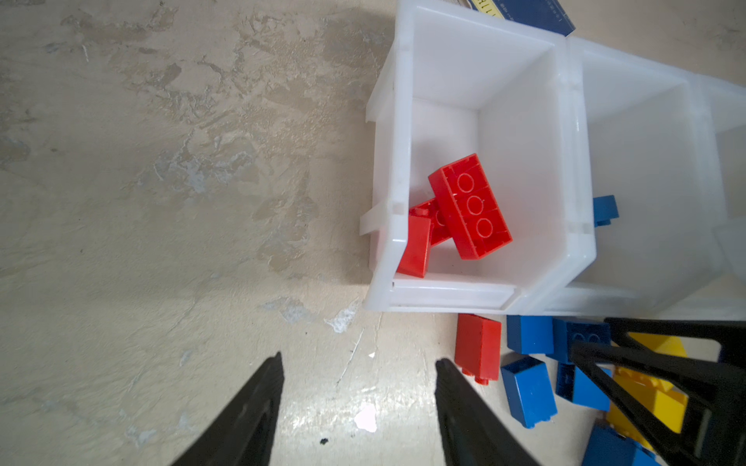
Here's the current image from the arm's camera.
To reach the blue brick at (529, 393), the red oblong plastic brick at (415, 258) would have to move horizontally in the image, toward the right.
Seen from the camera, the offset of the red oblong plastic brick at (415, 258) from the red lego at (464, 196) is 36mm to the left, 40mm down and 6mm back.
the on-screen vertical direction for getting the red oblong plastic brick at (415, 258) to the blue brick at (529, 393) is down
